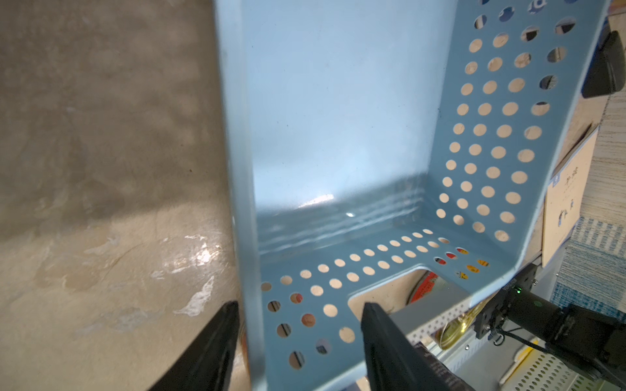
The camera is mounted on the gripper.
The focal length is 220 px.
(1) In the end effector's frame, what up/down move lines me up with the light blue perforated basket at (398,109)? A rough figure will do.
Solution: 6 centimeters up.
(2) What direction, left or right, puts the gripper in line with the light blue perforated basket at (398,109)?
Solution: Right.
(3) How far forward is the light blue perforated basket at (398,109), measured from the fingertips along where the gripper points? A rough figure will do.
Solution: Approx. 13 centimeters.
